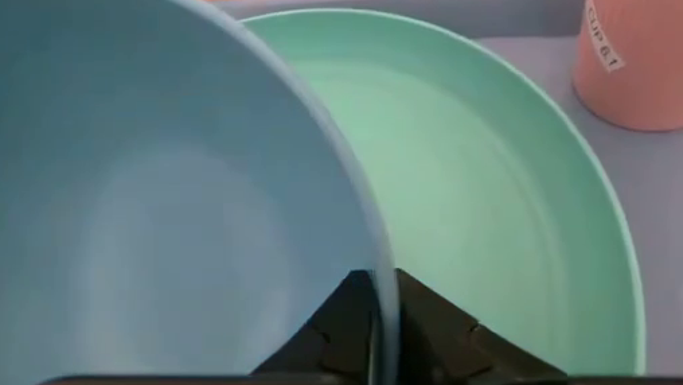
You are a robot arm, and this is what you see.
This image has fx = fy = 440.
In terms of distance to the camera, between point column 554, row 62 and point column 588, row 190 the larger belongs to point column 554, row 62.
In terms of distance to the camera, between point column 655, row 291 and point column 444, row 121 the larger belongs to point column 444, row 121.
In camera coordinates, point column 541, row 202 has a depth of 5.6 in.
